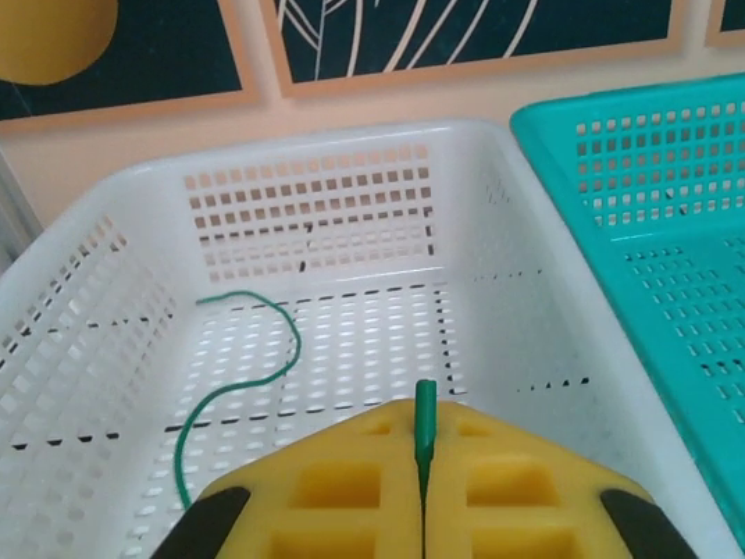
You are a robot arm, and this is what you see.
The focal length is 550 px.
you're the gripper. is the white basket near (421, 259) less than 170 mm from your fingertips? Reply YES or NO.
NO
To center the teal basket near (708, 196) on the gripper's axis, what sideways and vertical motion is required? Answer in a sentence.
In the gripper's frame, pointing the fingers straight at the teal basket near (708, 196) calls for a shift of 207 mm right and 83 mm down.
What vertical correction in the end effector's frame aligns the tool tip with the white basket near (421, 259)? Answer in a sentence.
The gripper's vertical error to the white basket near (421, 259), expressed in its own frame, is 120 mm down.
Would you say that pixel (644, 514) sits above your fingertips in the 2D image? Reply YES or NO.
NO.
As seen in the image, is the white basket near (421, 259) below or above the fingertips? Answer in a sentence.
In the image, the white basket near (421, 259) is above the fingertips.
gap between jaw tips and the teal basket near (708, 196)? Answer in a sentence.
The teal basket near (708, 196) sits 370 mm from the gripper's fingertips.
